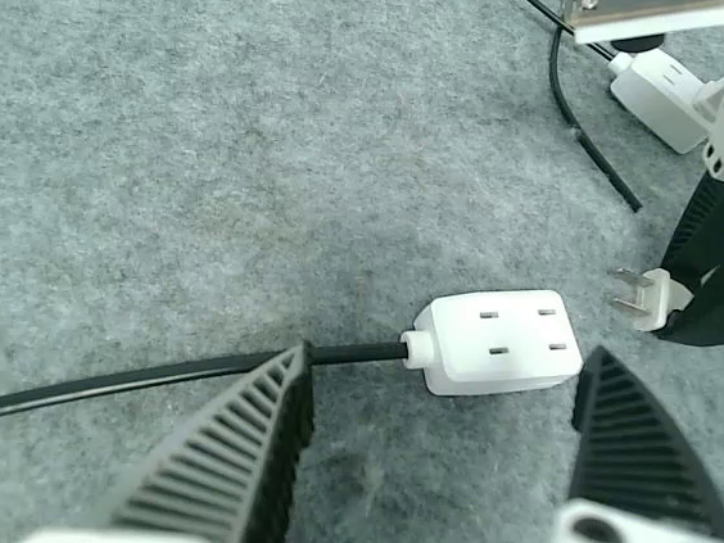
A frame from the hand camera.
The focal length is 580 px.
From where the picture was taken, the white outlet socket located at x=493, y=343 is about 0.177 meters away.
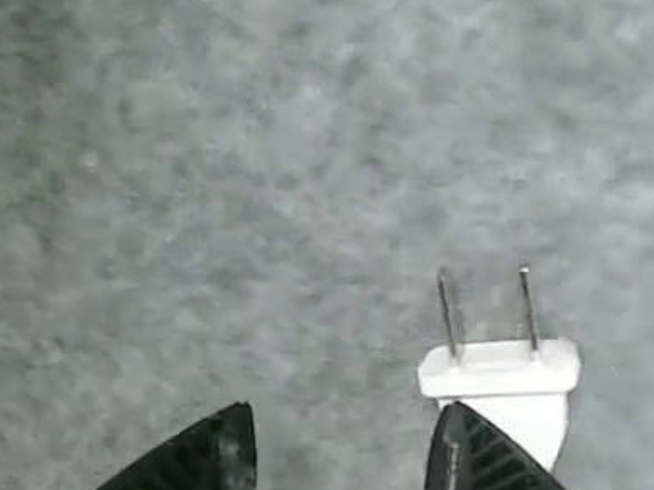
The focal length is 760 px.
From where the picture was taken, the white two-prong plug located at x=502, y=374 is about 0.124 meters away.
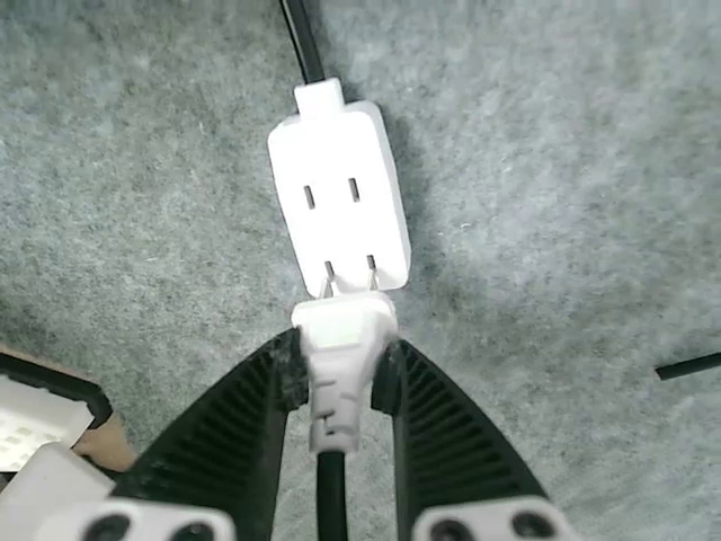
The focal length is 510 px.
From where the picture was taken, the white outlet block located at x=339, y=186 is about 0.129 meters away.
